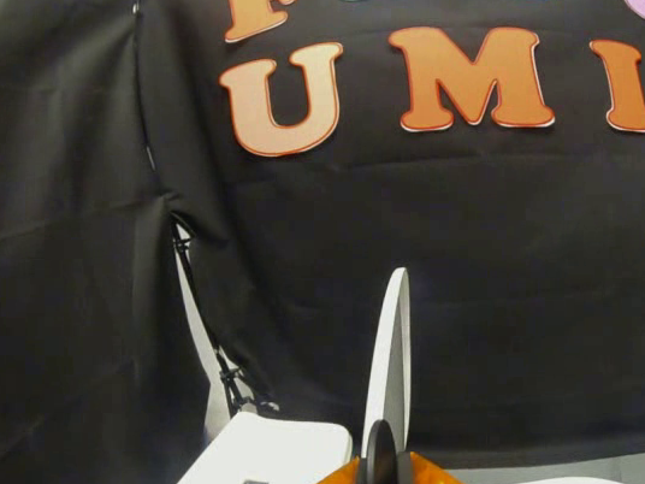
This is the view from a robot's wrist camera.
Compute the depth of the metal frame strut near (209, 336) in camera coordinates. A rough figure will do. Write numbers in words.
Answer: fifty-one inches
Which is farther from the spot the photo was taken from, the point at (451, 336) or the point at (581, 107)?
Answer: the point at (451, 336)
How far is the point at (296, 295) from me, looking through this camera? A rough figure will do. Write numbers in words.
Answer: forty-nine inches
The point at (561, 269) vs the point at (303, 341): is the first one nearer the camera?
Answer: yes
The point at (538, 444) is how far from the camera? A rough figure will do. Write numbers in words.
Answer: forty-three inches
